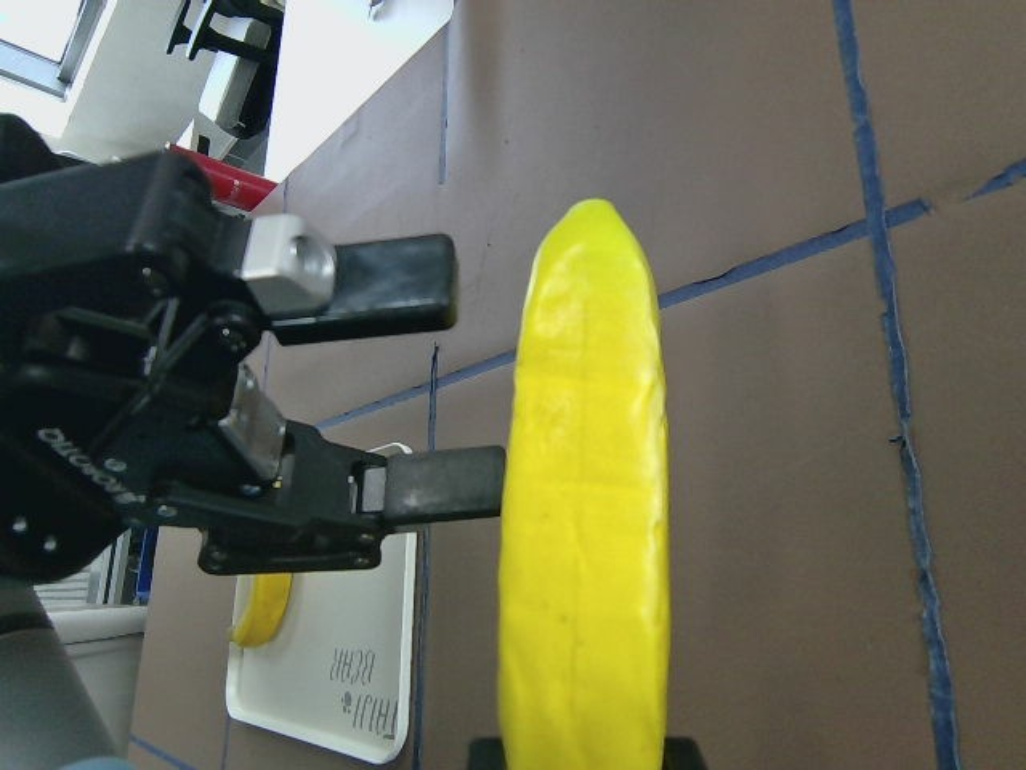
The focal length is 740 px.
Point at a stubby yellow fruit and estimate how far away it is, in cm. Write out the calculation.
Location: (582, 568)
Endpoints: (505, 485), (667, 485)
Span in pixels = 667 - 505 = 162 px
Physical span ~ 2.8 cm
Distance = focal length * physical span / span in pixels = 740 * 2.8 / 162 = 12.8 cm
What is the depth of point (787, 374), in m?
0.402
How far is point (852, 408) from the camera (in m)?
0.371
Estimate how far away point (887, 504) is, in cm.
34.9
